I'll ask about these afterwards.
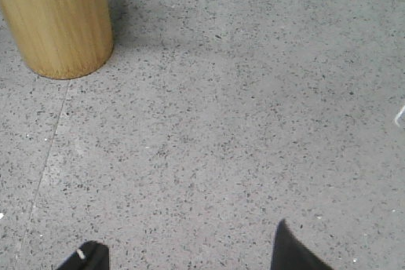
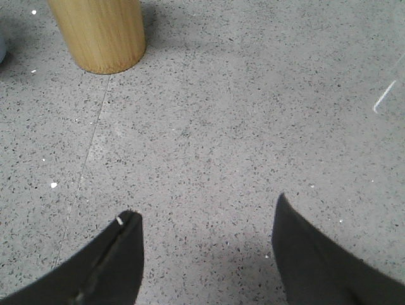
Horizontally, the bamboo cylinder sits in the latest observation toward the left.
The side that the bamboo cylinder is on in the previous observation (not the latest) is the left.
